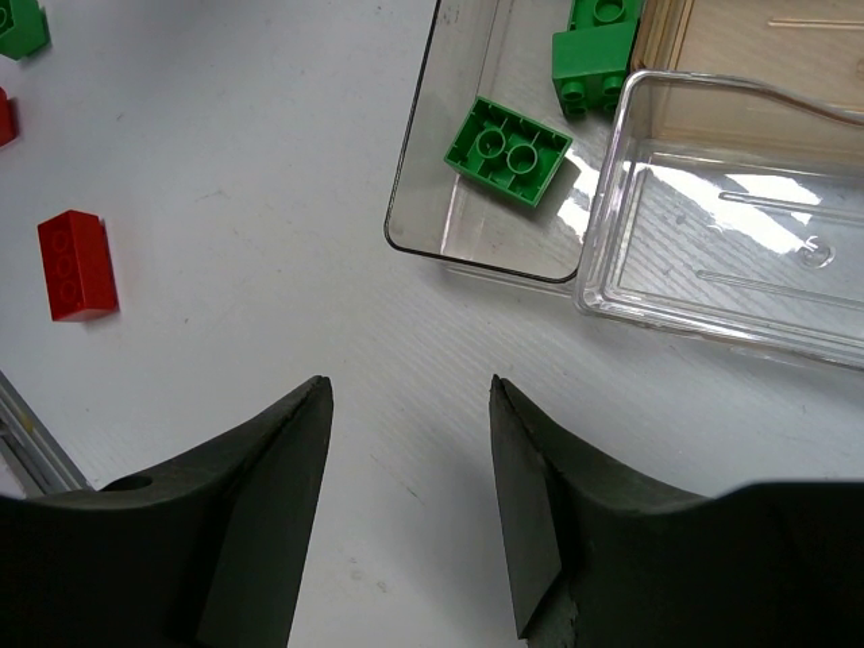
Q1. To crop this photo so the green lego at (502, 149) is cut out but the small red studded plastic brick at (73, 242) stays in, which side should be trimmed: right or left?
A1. Right.

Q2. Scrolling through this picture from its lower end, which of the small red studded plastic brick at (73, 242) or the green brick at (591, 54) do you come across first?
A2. The small red studded plastic brick.

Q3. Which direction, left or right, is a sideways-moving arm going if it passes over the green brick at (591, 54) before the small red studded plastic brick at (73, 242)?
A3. Left.

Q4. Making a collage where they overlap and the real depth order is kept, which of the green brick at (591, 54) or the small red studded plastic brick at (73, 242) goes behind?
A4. The small red studded plastic brick.

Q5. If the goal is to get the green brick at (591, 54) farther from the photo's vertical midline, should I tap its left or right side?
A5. Left.

